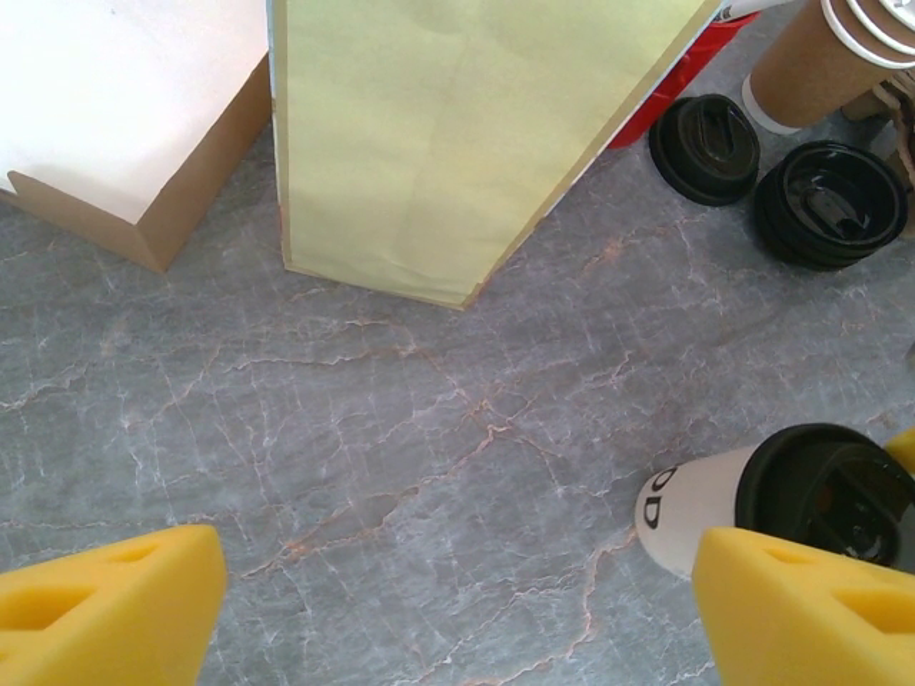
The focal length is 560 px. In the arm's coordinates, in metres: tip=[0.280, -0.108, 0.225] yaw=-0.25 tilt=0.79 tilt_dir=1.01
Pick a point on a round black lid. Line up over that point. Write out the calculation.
Round black lid: pixel (704, 143)
Going straight down, the gripper lands at: (343, 526)
Gap right in the picture ~ 0.244 m
Gap up in the picture ~ 0.260 m
Picture right, in the arm's axes = (cos(yaw), sin(yaw)) = (cos(-0.25), sin(-0.25)) = (0.969, -0.247)
Picture up, in the arm's axes = (-sin(yaw), cos(yaw)) = (0.247, 0.969)
Move = gap right * picture right + gap up * picture up = 0.244 * (0.969, -0.247) + 0.260 * (0.247, 0.969) = (0.301, 0.192) m
Target = tip + move = (0.280, -0.108) + (0.301, 0.192) = (0.581, 0.084) m
Distance to move = sqrt(0.301**2 + 0.192**2) = 0.357 m
Lined up already (within 0.02 m)? 0.357 >= 0.02, so no
